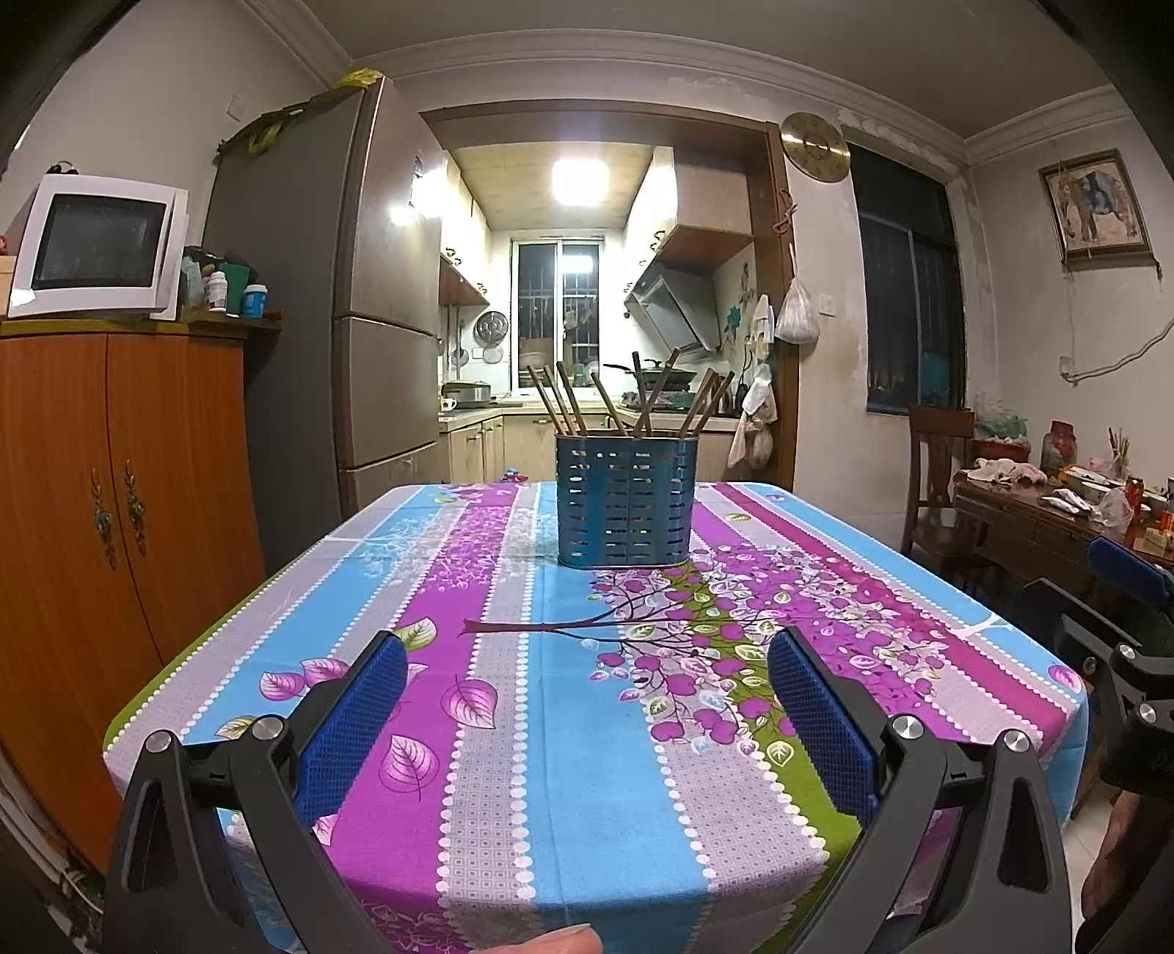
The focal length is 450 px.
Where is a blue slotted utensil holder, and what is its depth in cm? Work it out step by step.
Pixel: (625, 492)
Edges: (557, 501), (693, 501)
Size in the image = 693 − 557 = 136 px
Real size ≈ 14.3 cm
Depth = focal length × real size ÷ size in the image = 450 × 14.3 ÷ 136 = 47.3 cm
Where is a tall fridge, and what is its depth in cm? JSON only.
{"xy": [340, 395], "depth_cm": 87.9}
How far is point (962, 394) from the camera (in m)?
1.71
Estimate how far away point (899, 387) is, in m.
1.66
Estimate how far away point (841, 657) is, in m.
0.29
